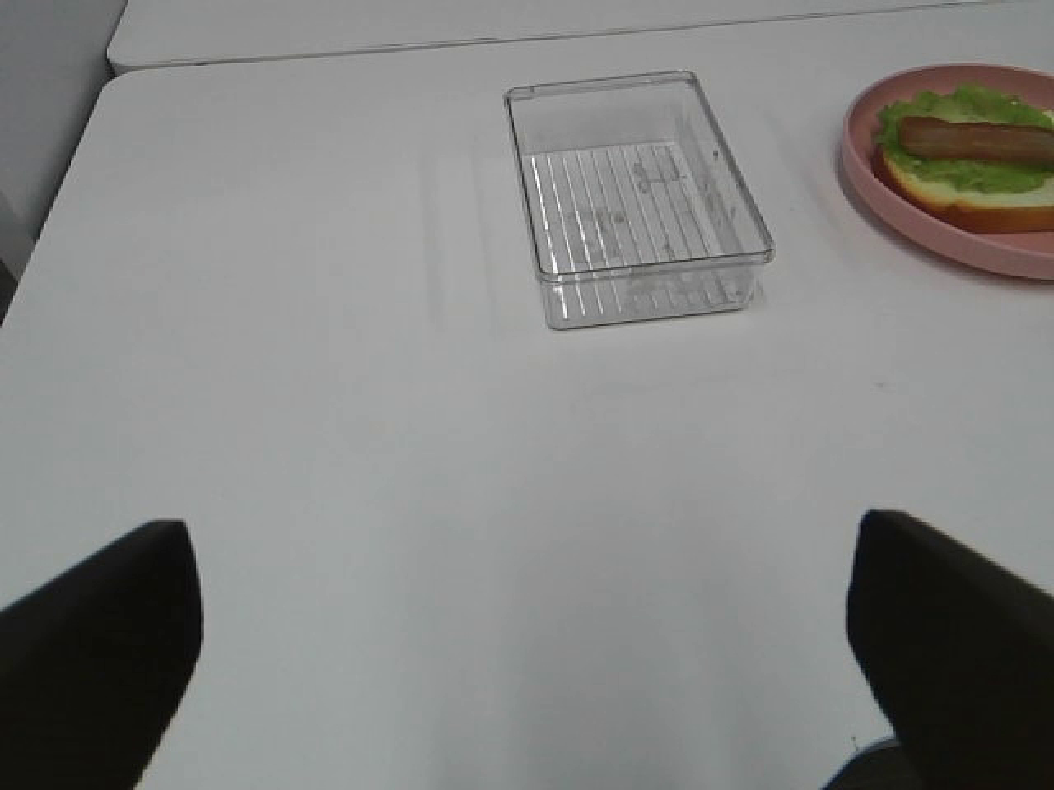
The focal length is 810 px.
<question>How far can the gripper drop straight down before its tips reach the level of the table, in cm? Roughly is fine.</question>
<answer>24</answer>
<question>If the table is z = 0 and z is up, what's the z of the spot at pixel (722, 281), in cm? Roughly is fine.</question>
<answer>3</answer>
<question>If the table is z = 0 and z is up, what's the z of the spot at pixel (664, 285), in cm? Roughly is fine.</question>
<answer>3</answer>
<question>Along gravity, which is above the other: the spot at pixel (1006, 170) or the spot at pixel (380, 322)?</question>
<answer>spot at pixel (1006, 170)</answer>
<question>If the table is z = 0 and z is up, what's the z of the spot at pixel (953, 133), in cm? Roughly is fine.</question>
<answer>4</answer>
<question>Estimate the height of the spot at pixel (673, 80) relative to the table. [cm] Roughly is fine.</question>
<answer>5</answer>
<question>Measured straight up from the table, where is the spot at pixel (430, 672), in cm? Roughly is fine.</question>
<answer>0</answer>
